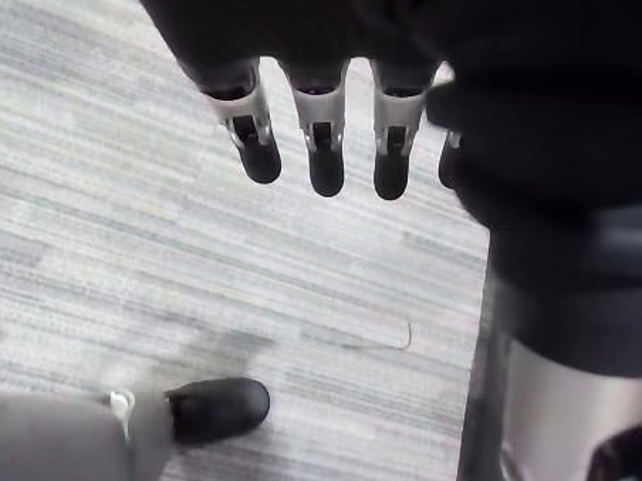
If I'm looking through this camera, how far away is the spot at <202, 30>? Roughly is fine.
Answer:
93 millimeters
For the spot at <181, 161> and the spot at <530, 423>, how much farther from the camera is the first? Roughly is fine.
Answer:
586 millimeters
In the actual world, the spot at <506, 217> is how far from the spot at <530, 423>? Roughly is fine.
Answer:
46 millimeters
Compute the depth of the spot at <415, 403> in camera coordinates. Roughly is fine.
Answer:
577 millimeters
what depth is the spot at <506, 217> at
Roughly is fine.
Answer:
71 millimeters
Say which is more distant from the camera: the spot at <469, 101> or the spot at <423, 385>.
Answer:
The spot at <423, 385>
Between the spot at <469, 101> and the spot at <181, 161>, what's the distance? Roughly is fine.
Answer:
646 millimeters
